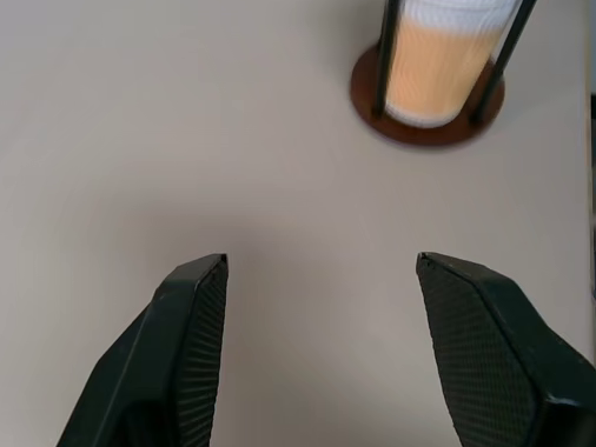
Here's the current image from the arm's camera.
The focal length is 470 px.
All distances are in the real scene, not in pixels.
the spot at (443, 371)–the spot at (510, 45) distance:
0.227 meters
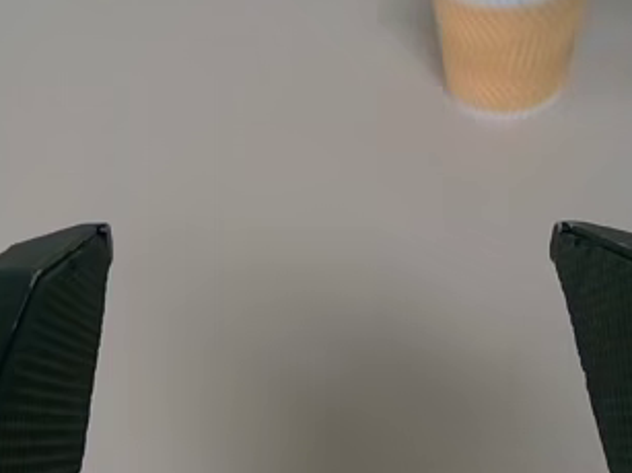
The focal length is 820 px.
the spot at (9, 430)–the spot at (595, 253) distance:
0.064 meters
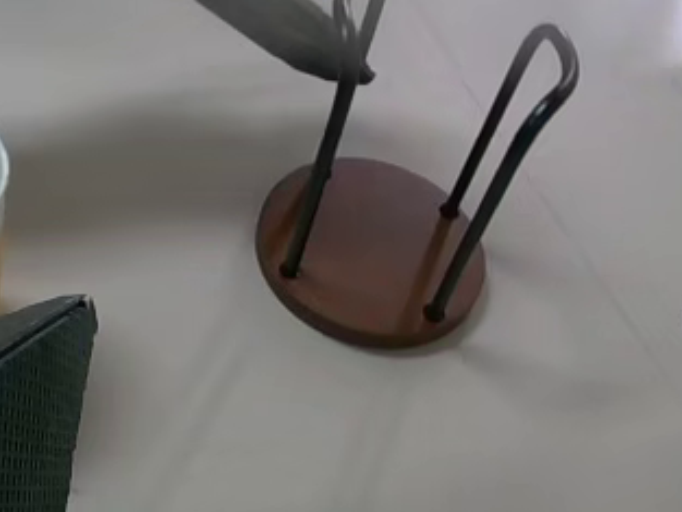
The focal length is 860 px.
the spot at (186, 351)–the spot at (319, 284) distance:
0.064 meters
